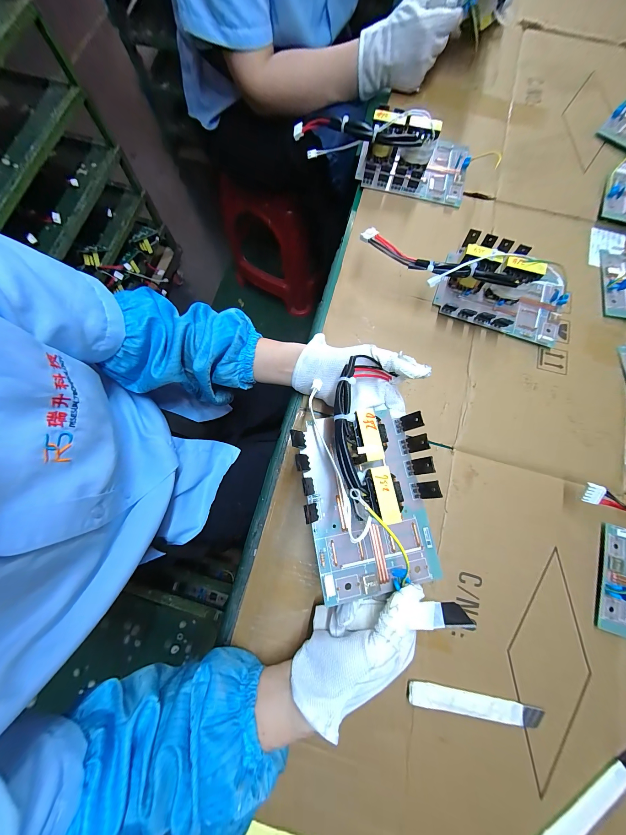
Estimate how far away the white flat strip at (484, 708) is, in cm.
27.5
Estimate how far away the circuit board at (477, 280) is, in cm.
35.5
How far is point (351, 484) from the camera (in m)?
0.211
